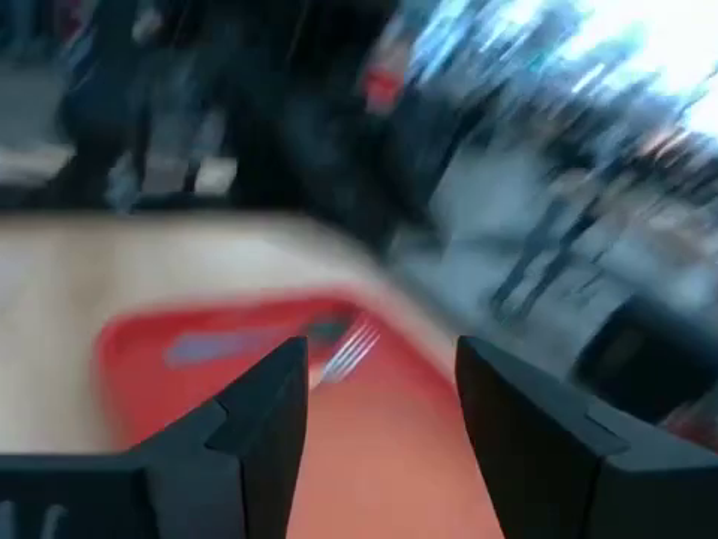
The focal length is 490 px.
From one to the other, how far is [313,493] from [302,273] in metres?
0.32

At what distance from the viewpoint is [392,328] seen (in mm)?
593

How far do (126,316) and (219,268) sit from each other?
15.7cm

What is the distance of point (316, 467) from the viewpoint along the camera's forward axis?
14.74 inches

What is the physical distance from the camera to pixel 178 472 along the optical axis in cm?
4.1

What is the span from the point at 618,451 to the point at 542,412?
12mm

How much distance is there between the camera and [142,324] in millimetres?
427

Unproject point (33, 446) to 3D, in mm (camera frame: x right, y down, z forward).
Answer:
(-214, 117, 304)

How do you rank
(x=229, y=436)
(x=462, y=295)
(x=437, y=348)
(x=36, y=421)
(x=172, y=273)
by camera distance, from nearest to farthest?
(x=229, y=436)
(x=36, y=421)
(x=172, y=273)
(x=437, y=348)
(x=462, y=295)

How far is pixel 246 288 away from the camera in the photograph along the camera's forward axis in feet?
1.80

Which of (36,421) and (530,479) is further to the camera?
(36,421)

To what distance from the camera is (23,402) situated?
1.072 feet

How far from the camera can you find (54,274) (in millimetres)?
447

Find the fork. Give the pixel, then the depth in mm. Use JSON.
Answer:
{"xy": [347, 349], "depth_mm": 524}

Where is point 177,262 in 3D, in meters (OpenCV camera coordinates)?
(-0.208, -0.008, 0.540)

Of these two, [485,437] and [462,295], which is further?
[462,295]

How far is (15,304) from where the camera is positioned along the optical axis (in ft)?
1.30

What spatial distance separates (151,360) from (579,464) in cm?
40.3

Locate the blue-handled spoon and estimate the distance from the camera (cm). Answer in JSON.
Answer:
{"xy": [213, 349], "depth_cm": 44.5}
